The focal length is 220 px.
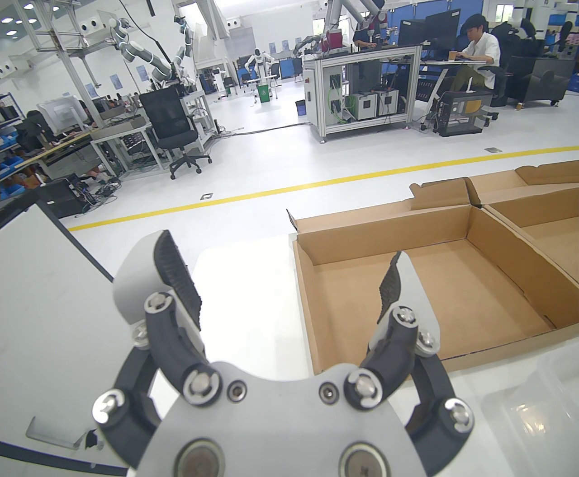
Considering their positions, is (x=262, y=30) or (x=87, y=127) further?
(x=262, y=30)

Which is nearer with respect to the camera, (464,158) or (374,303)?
(374,303)

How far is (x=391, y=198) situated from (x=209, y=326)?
1754 mm

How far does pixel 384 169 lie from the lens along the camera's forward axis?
2.06m

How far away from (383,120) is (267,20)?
15.357ft

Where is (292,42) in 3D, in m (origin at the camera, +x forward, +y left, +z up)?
(5.188, -0.264, 5.024)

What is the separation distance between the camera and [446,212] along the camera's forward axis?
0.36m

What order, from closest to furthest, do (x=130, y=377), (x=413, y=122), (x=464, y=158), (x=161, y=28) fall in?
(x=130, y=377) → (x=464, y=158) → (x=413, y=122) → (x=161, y=28)

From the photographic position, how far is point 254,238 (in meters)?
1.63

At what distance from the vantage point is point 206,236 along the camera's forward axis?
1.76 meters

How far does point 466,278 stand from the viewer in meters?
0.32

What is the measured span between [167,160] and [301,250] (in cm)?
374.7

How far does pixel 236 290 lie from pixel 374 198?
1.64m

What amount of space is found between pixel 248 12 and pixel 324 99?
450.8 centimetres

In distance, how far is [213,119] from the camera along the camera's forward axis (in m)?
3.97

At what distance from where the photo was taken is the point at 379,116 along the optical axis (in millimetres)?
2707

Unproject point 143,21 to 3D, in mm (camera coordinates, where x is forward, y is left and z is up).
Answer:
(3884, 2761, 4390)

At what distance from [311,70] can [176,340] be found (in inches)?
125.85

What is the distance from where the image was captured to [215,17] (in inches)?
140.20

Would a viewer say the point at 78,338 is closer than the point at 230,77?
Yes

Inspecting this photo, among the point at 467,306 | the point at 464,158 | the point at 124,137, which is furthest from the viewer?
the point at 124,137

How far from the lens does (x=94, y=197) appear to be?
107.89 inches

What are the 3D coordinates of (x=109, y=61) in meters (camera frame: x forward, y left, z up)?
(4.441, 3.892, 4.069)
